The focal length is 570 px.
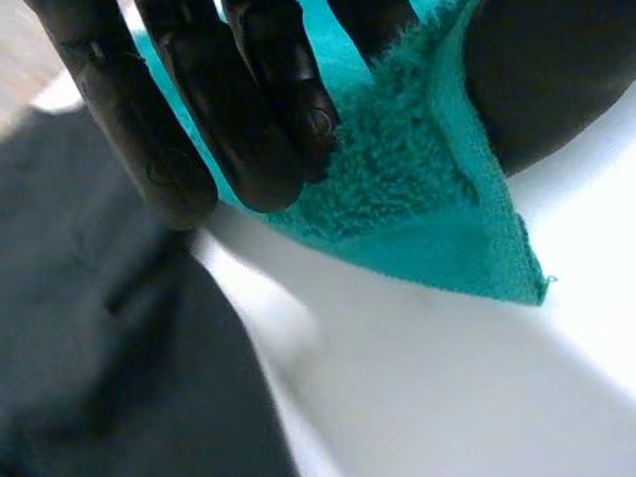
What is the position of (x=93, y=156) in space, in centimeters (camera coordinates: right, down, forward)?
(-14.2, -5.2, 35.7)

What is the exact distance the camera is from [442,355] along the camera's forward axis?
19.6 cm

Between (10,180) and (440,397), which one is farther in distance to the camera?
(10,180)

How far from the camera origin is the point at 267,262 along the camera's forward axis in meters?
0.24

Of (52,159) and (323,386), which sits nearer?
(323,386)

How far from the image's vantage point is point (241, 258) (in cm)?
24.9

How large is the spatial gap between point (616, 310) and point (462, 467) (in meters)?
0.07

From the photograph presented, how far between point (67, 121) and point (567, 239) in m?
0.36

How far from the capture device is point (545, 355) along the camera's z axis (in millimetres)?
183

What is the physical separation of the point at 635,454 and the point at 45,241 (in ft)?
0.88

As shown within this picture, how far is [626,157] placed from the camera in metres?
0.20

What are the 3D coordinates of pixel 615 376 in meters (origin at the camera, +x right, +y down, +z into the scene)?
(0.091, 0.043, 0.172)

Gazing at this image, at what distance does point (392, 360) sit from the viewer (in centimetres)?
20.3

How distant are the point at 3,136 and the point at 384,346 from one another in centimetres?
37.2

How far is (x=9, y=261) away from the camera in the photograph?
0.29 m

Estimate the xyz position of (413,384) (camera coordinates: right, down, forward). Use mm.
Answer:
(33, 50, 197)

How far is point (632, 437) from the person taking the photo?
0.17 metres

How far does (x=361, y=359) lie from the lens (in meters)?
0.21

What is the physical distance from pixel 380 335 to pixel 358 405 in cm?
2.6

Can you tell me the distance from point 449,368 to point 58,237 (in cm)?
19.9
